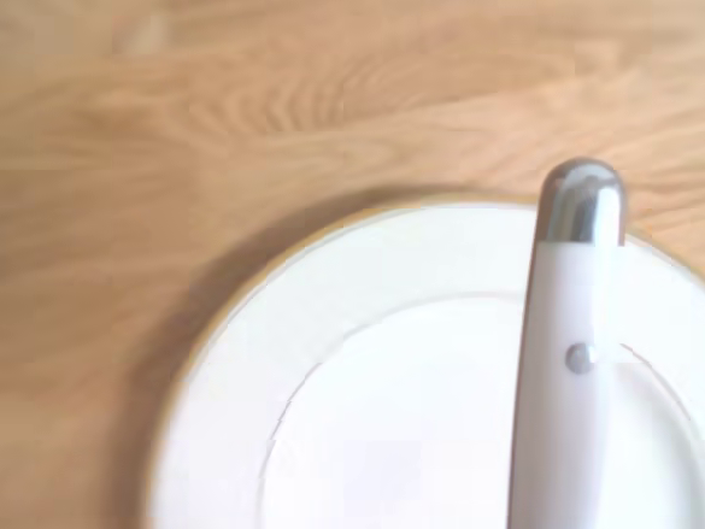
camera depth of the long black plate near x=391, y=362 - No long black plate in view.
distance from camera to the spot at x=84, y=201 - 30 centimeters.
